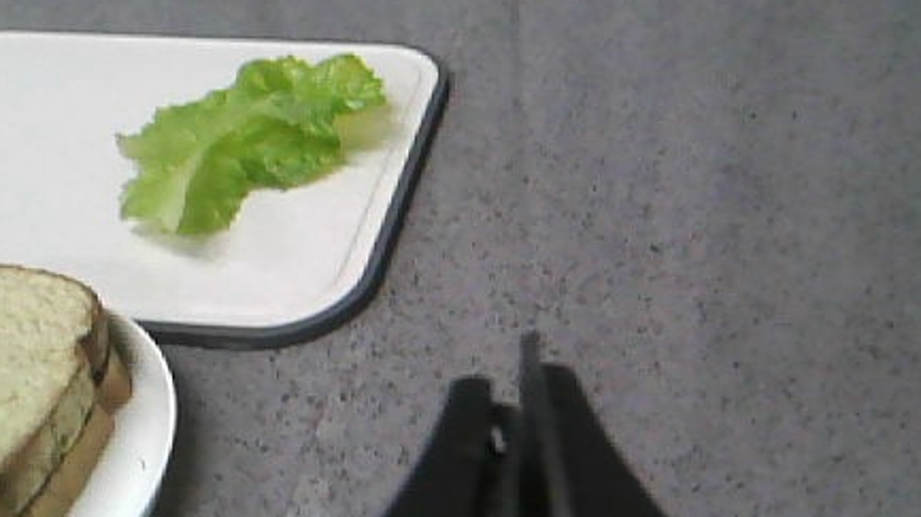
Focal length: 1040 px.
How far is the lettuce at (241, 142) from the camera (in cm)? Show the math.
Actual size ≈ 14.1 cm
Edge pixels: (121, 205), (374, 73)
Size in the image = √((374 - 121)² + (205 - 73)²) = 285 px
Depth = focal length · actual size / size in the image = 1040 · 14.1 / 285 = 51.5 cm
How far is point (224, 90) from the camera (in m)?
0.56
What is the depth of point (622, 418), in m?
0.39
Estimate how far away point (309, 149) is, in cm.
51.1
